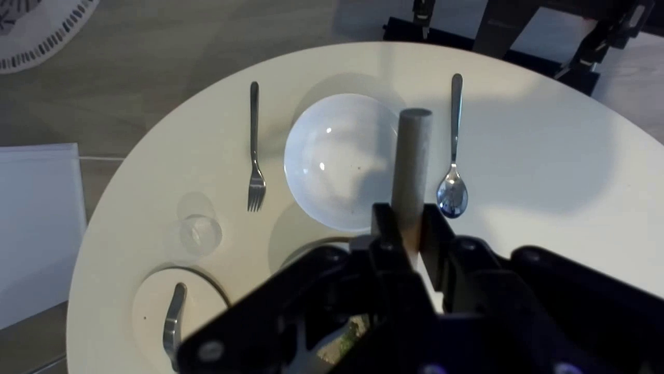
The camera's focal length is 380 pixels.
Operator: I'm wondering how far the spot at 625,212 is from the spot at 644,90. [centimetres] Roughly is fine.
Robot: 86cm
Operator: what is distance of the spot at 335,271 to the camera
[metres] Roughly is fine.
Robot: 0.11m
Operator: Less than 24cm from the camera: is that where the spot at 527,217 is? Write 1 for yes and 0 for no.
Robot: 0
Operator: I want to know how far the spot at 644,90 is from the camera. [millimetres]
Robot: 1080mm
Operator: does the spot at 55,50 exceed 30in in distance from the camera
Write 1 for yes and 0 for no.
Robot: 1
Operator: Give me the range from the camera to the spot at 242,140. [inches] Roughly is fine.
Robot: 23in
